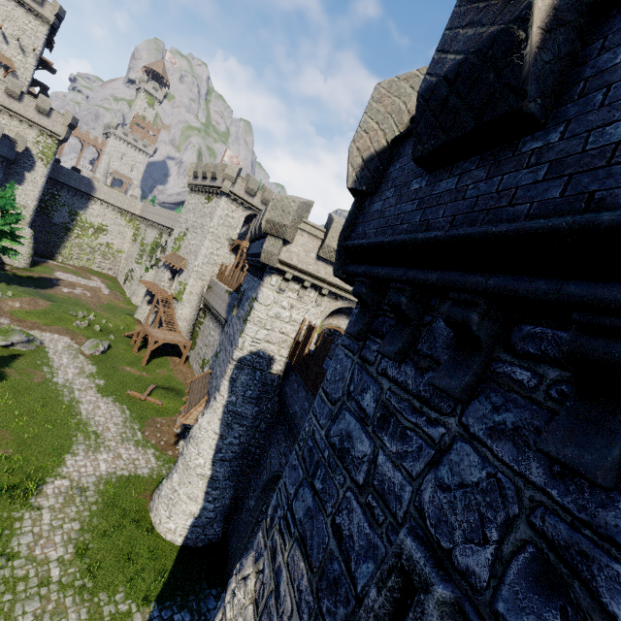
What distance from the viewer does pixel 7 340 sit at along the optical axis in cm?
2456

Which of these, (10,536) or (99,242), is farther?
(99,242)

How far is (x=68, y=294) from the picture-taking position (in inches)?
1690

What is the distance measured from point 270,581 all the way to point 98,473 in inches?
679

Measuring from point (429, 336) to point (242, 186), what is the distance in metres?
38.1

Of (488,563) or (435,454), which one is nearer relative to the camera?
(488,563)

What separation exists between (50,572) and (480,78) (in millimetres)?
18594

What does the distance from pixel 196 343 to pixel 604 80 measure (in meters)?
38.5

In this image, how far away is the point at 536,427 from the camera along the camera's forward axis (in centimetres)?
207

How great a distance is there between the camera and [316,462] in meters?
4.45

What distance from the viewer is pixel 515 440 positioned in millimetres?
2160

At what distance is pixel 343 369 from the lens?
4.72 meters

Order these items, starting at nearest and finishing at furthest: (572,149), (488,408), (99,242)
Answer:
(572,149) < (488,408) < (99,242)

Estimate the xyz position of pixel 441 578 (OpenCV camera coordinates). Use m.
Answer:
(0.93, 1.91, 2.21)

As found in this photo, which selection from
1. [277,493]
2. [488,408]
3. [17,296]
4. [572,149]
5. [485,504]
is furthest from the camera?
[17,296]

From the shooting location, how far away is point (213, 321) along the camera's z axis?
34.2 m

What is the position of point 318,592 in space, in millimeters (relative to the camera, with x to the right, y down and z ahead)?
(91, 3101, 3416)

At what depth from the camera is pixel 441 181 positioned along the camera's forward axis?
10.8ft

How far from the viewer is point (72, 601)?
1112cm

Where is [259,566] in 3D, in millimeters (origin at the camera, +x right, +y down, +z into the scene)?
(-790, 3963, 4812)

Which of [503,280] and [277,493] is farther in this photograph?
[277,493]

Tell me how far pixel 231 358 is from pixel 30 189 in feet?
165

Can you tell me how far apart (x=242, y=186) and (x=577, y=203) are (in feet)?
128
